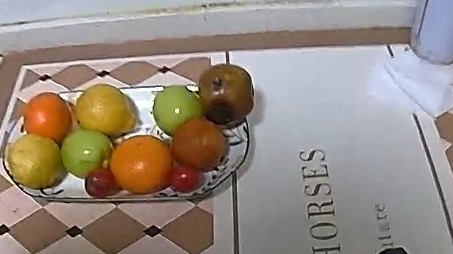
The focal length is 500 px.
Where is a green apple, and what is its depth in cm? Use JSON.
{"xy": [179, 104], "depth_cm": 54.7}
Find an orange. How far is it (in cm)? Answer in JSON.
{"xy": [142, 159], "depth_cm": 49.9}
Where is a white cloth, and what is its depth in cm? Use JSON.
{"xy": [405, 82], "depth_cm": 57.9}
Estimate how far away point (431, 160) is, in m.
0.518
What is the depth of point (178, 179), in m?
0.499
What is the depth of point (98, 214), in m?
0.526
